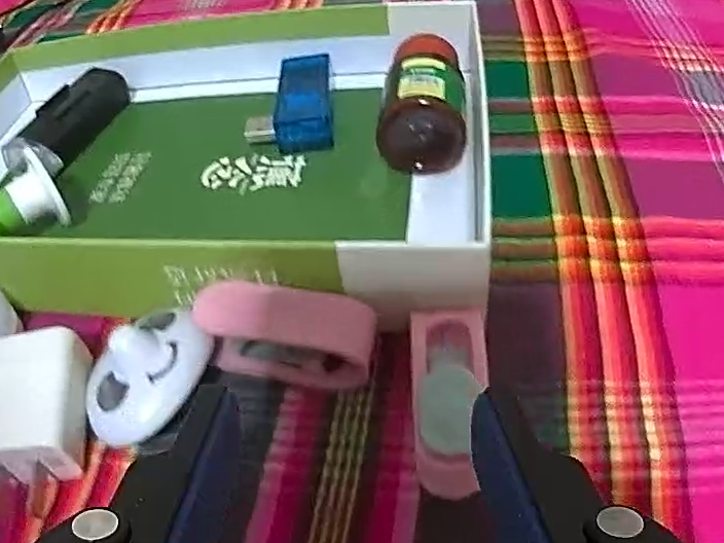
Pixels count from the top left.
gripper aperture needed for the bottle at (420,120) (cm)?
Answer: 2.7 cm.
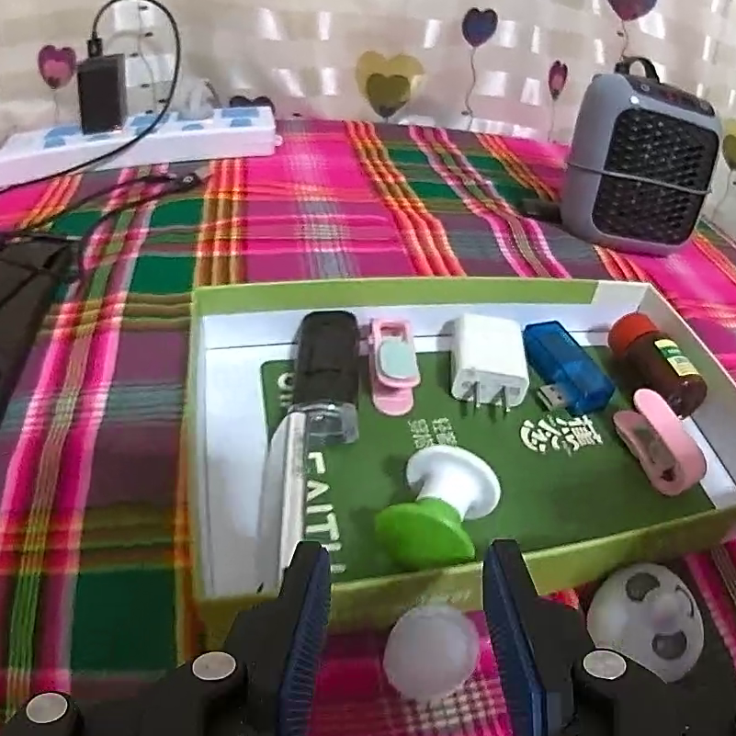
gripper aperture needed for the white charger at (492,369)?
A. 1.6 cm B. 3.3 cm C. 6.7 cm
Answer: B
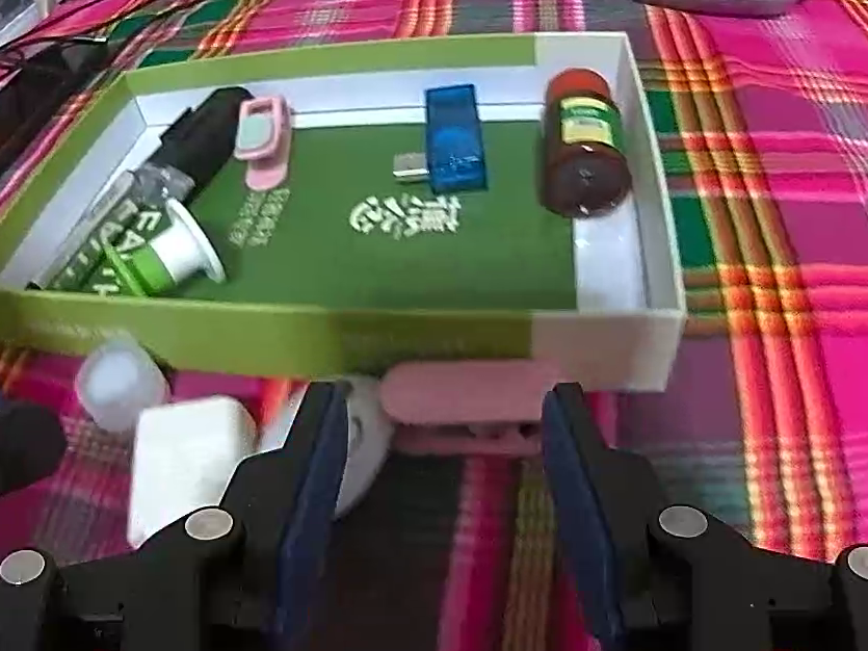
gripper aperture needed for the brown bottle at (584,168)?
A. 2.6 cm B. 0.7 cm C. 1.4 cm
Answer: A
